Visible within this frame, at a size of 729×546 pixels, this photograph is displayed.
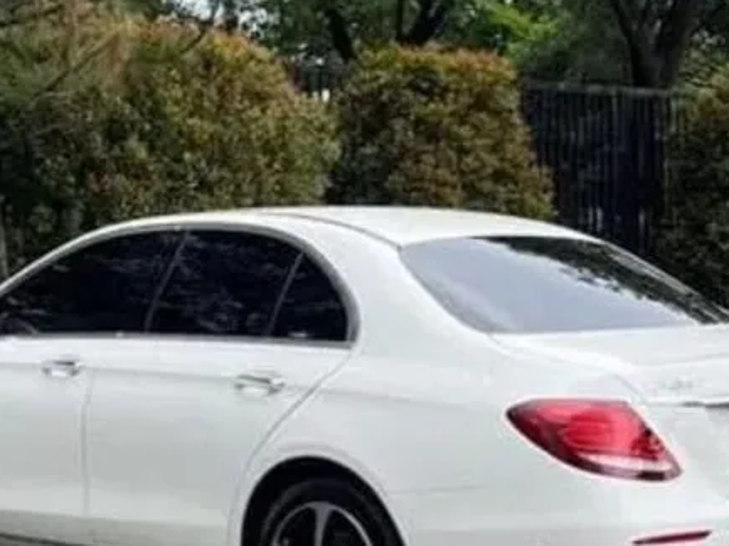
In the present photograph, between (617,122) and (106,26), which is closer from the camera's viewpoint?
(106,26)

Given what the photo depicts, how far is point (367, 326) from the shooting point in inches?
225

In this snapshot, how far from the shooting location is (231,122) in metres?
12.0

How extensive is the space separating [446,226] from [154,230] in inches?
45.2

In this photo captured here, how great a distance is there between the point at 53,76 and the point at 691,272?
7.74m

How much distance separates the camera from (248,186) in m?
12.1

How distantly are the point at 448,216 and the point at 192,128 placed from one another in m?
5.39

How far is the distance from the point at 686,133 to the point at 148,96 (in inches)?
257

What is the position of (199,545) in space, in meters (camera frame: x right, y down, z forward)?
(-0.56, 0.92, 5.96)

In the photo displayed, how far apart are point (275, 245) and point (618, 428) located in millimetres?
1647

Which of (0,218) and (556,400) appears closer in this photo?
(556,400)

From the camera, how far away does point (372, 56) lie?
1386 centimetres

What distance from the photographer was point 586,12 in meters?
31.1

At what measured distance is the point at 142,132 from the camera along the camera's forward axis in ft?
38.4

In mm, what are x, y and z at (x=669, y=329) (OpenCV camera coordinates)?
(1006, 186, 5848)

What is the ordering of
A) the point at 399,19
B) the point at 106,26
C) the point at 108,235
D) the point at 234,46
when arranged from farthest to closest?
the point at 399,19 → the point at 234,46 → the point at 106,26 → the point at 108,235

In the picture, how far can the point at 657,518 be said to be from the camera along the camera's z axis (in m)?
5.03

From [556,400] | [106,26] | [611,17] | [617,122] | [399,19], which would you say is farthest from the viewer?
[611,17]

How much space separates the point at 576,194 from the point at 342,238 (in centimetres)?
1013

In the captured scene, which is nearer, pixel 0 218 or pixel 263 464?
pixel 263 464

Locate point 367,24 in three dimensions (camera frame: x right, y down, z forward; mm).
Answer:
(50, -3739, 26606)

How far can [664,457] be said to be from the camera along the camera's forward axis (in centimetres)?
510

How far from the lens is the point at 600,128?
1621cm
